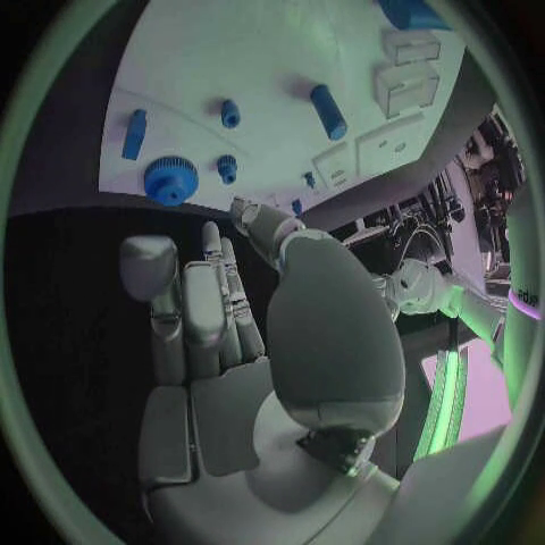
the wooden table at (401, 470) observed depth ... Not in this picture.
